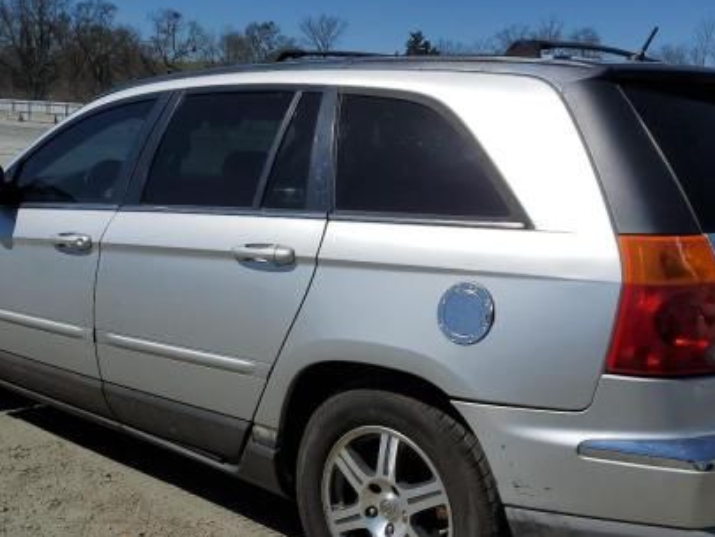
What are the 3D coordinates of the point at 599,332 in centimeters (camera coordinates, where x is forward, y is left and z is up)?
(248, -63, -17)

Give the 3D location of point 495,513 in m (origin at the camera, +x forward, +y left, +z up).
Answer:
(2.71, -0.40, -0.70)

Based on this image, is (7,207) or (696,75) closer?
(696,75)

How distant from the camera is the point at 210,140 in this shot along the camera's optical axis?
3.75 meters

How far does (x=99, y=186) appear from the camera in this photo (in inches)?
164

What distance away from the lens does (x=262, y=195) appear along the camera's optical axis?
11.2ft

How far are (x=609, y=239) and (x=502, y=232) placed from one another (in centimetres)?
31

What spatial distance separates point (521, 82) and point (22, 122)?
184 ft

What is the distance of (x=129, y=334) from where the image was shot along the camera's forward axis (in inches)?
149

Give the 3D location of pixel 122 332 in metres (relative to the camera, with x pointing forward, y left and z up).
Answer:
(3.82, 0.94, -0.26)

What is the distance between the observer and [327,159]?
3.26 meters

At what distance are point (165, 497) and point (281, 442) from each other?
1060 millimetres

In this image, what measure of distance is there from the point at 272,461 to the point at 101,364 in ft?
3.38

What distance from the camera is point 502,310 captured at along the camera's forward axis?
262cm

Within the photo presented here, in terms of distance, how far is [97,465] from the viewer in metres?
4.47

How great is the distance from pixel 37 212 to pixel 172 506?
4.77 ft

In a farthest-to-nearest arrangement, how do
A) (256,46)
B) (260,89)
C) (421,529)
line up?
(256,46) → (260,89) → (421,529)

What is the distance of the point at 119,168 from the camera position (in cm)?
407

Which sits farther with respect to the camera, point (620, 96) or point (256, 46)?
point (256, 46)

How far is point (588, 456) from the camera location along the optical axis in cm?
249

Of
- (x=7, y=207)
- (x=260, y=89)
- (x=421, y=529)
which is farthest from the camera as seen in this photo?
(x=7, y=207)

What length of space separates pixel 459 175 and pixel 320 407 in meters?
0.89
